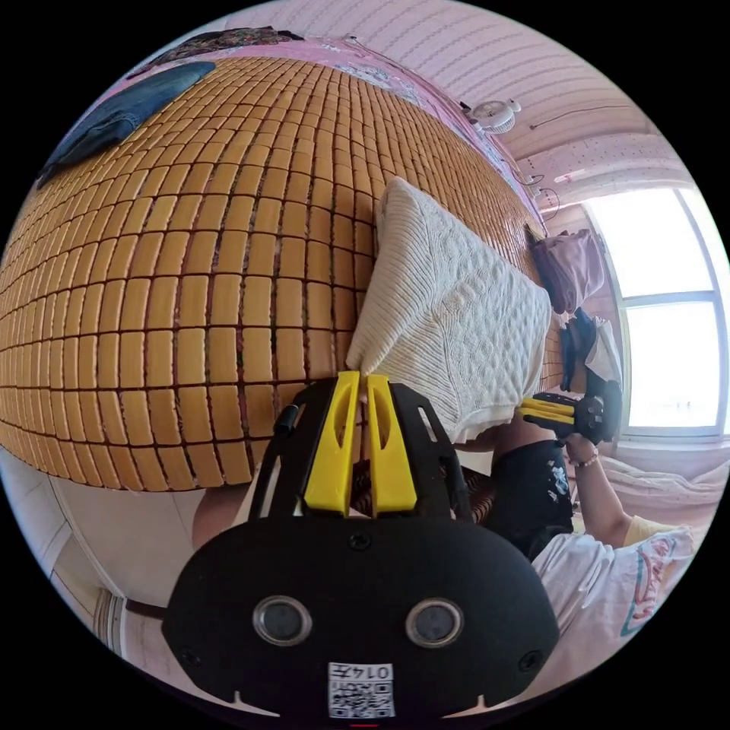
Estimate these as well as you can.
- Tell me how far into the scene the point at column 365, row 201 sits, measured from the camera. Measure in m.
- Approximately 0.202 metres.
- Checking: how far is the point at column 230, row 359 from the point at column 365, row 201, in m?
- Roughly 0.221 metres.
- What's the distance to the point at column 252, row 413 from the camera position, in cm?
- 14.6 centimetres, roughly.
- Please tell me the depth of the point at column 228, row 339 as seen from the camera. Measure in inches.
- Around 5.4 inches.
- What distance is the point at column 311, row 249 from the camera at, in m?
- It's roughly 0.171 metres from the lens.
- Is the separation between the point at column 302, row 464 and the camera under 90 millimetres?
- Yes
